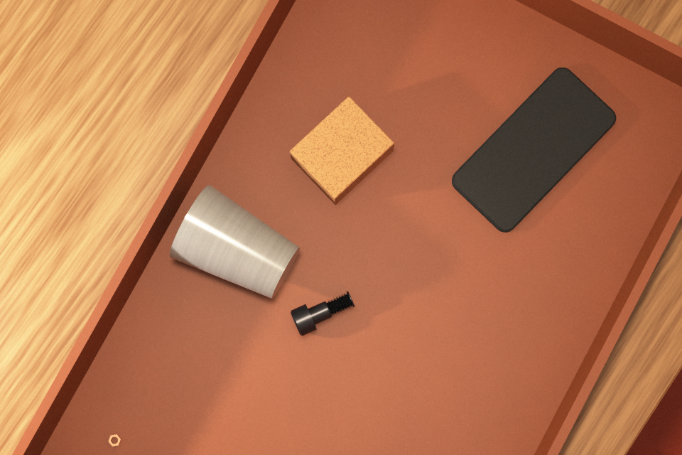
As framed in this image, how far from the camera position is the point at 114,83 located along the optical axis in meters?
1.28

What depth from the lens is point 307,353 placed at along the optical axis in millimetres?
1247

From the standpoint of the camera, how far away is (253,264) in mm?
1194

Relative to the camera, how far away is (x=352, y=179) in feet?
4.02

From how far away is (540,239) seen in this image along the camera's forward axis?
125.8 centimetres

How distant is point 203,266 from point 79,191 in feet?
0.49

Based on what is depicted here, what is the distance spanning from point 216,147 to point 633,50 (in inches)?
15.15

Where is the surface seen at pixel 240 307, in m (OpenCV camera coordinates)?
(-0.090, 0.072, 1.252)

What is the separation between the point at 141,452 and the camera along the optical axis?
4.058 ft

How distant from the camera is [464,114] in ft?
4.18

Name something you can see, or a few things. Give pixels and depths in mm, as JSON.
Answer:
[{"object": "bolt", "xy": [319, 313], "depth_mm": 1231}, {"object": "cup", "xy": [233, 244], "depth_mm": 1192}]

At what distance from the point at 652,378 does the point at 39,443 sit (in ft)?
1.78

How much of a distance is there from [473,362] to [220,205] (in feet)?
0.87

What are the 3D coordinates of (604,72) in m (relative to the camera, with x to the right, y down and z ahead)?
(0.240, -0.142, 1.277)

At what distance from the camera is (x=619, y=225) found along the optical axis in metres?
1.26
